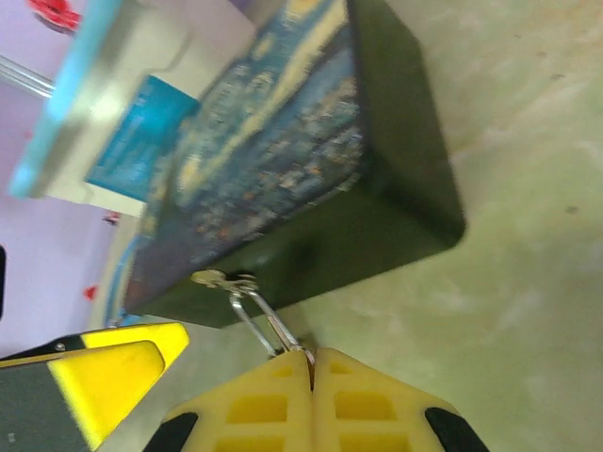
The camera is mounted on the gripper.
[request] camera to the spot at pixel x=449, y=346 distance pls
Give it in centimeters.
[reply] 17.3cm
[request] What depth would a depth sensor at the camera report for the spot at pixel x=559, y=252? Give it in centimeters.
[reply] 15.3cm
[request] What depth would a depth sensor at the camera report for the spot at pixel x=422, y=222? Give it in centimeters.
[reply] 16.5cm
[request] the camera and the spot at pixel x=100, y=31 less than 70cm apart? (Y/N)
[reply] Y
